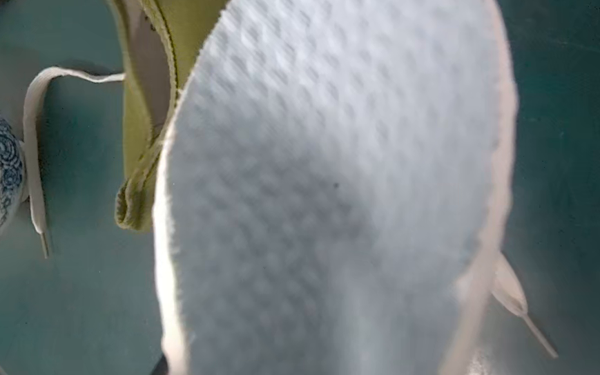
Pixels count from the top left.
The photo places pixel x=179, y=58 at a depth of twenty centimetres.
From where the picture was taken, pixel x=519, y=34 is about nineteen centimetres away.
In this image, the depth of pixel x=535, y=360 is roughly twenty-one centimetres.
The range from the camera to pixel x=62, y=83 is thirty-four centimetres.
The front-to-back separation from pixel x=576, y=85 back to pixel x=41, y=119 is seventeen centimetres.
Relative to the camera, pixel x=87, y=175 sits at a depth of thirty-three centimetres.
Measured in 3D, the distance from pixel x=519, y=34 to pixel x=535, y=360 is twelve centimetres.
The distance of pixel x=576, y=85 from pixel x=87, y=175 is about thirty centimetres.
